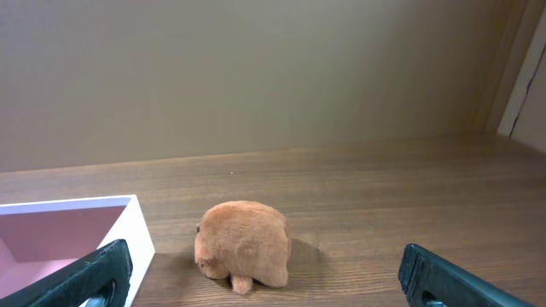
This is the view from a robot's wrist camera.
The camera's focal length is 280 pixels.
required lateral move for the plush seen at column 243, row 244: left
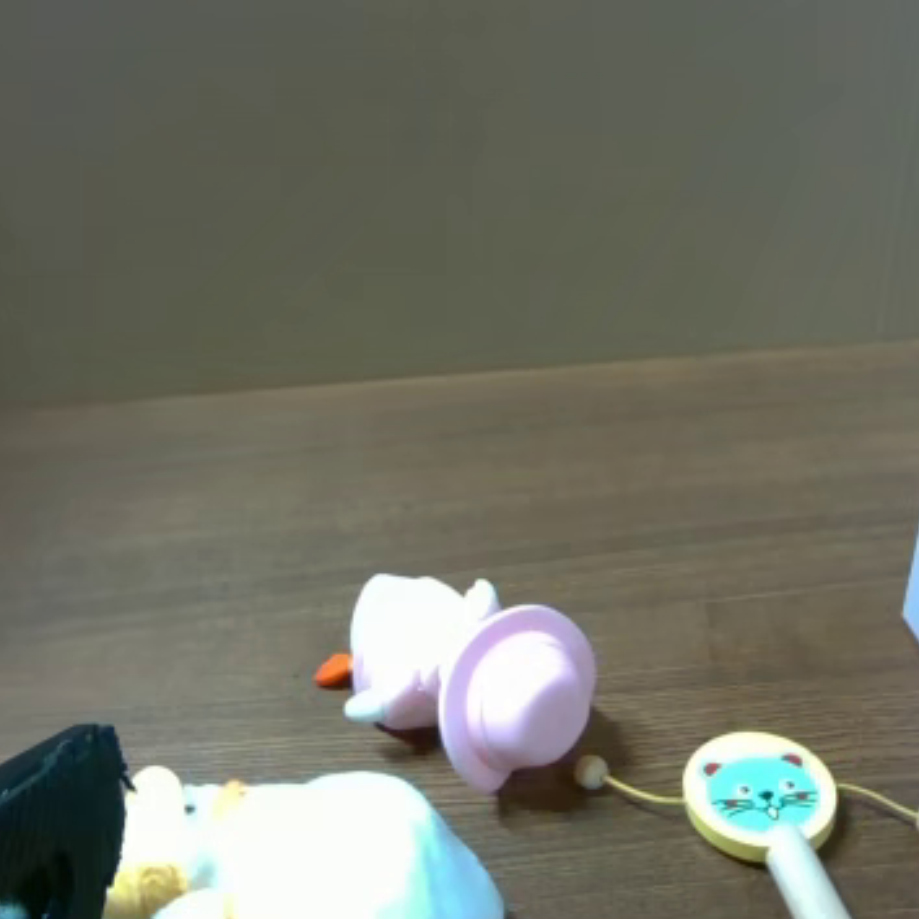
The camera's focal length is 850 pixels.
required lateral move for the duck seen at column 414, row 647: left
